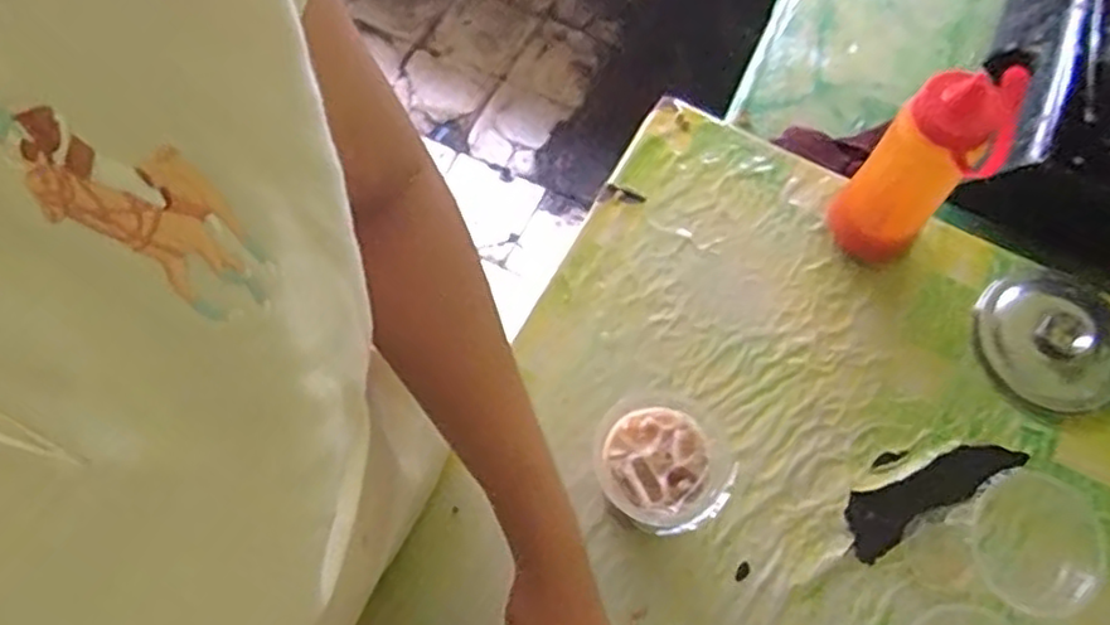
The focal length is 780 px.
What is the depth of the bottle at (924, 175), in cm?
62.6
